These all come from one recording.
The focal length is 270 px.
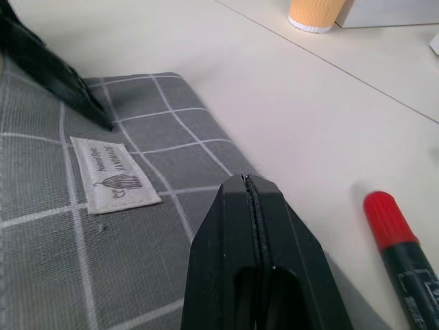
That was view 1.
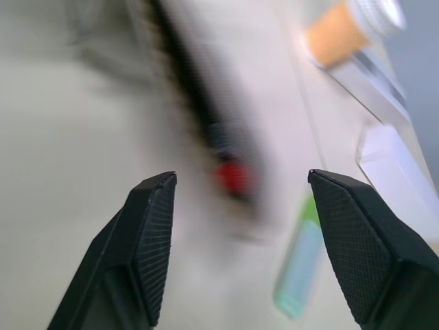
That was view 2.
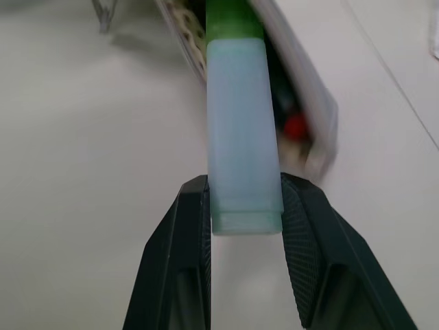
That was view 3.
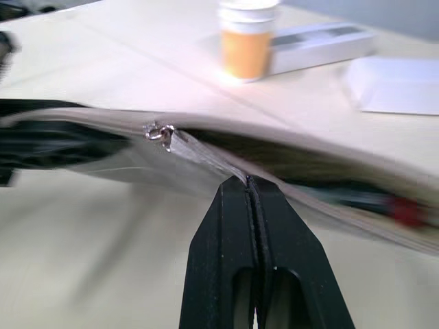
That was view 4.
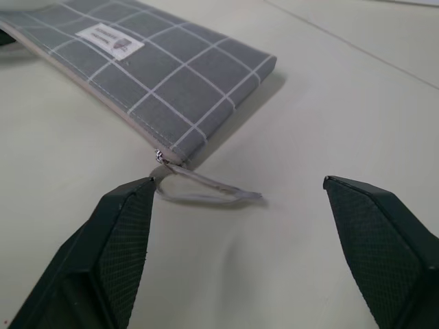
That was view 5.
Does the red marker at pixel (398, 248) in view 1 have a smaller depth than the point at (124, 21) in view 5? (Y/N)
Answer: Y
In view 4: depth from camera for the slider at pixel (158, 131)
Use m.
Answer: ~0.095 m
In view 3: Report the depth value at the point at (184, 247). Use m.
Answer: ~0.062 m
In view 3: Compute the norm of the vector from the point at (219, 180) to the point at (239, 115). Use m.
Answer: ~0.024 m
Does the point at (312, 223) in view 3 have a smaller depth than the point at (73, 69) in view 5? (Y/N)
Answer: Y
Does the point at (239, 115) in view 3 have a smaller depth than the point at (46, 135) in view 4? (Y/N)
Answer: Y
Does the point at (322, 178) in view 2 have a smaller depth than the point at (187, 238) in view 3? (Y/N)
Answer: N
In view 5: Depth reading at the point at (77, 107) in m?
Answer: ~0.210 m
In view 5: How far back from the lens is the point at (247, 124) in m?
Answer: ~0.209 m
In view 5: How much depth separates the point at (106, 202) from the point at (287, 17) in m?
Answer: ~0.240 m
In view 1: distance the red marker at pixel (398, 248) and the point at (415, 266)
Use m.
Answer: ~0.010 m
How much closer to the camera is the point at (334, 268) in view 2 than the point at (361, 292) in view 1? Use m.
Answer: 0.048 m
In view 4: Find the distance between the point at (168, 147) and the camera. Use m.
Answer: ~0.099 m
